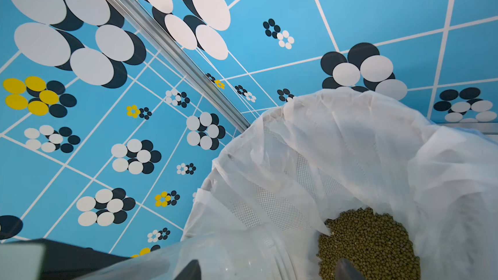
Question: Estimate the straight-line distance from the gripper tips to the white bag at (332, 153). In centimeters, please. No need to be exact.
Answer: 17 cm

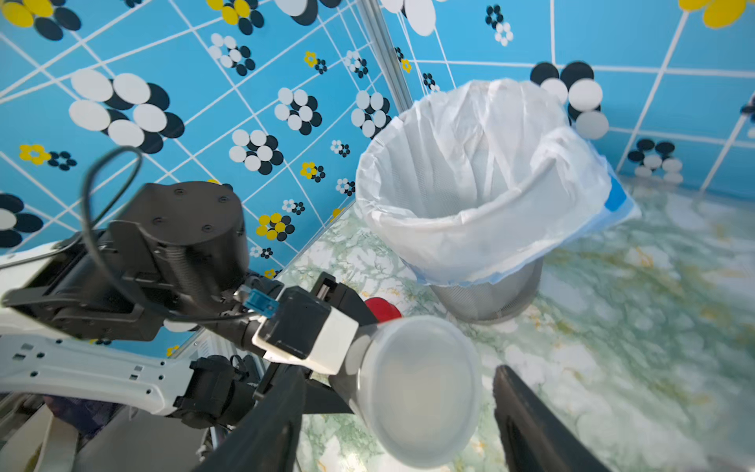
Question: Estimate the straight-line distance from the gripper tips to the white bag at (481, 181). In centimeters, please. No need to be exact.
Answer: 39 cm

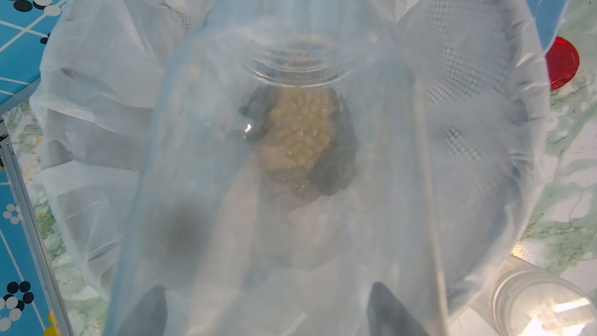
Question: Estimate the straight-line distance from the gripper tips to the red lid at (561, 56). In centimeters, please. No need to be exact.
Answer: 38 cm

